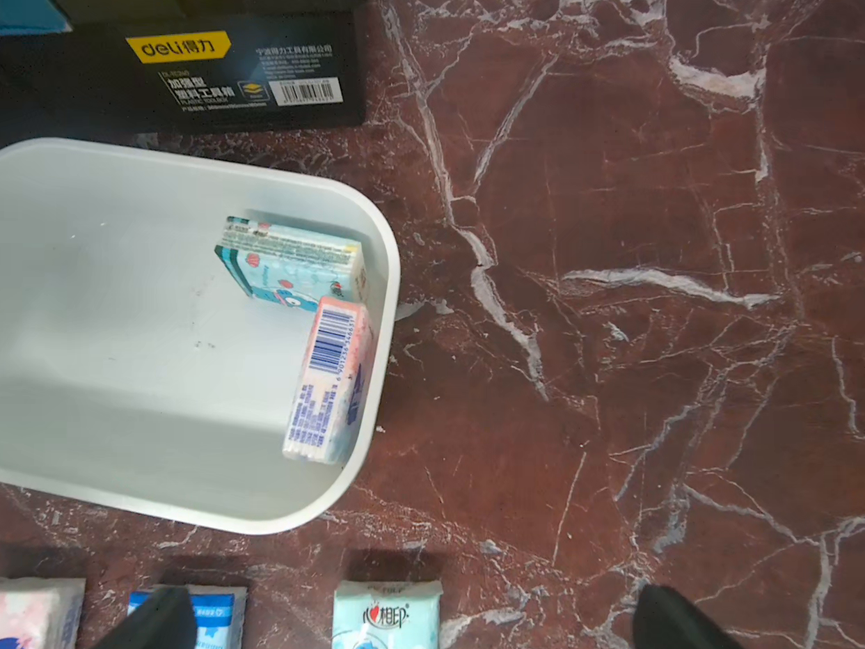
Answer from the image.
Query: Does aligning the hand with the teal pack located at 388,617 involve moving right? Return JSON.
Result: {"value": false}
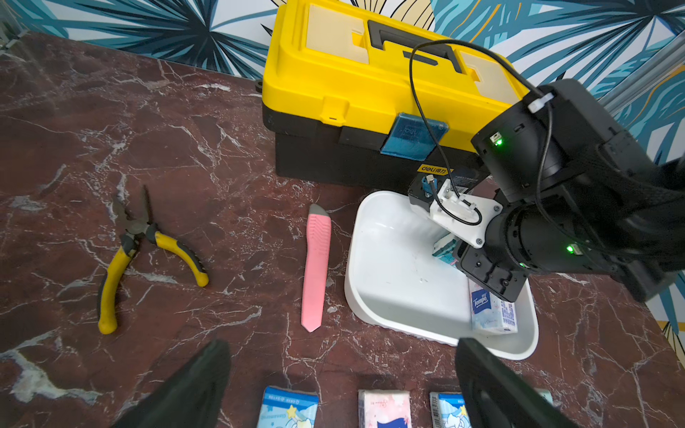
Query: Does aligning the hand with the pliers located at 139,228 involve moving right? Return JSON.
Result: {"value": false}
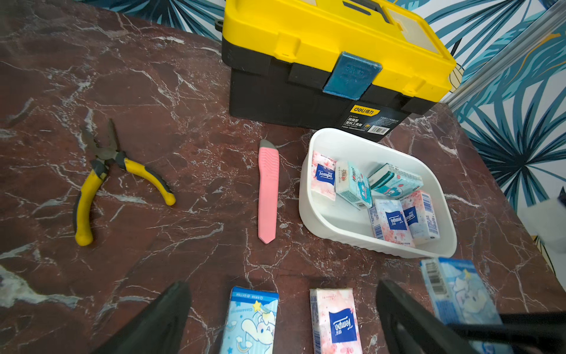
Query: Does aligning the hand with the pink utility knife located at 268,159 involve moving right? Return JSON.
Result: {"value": false}
